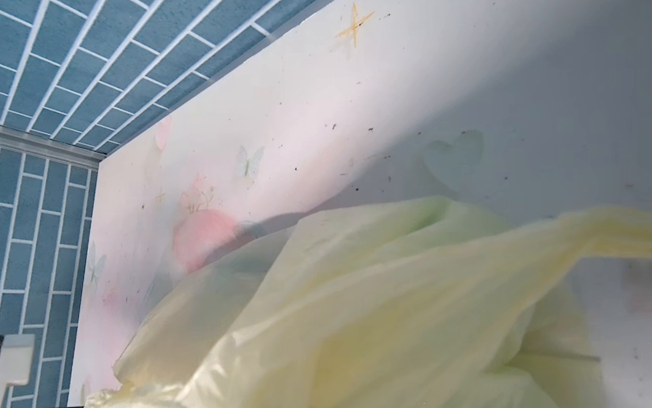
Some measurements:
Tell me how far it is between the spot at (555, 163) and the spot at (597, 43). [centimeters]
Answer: About 5.5 cm
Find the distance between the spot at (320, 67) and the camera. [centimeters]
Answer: About 29.7 cm
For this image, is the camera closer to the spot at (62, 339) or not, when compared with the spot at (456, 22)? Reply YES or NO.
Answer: NO
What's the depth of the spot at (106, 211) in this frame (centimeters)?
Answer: About 60.4 cm
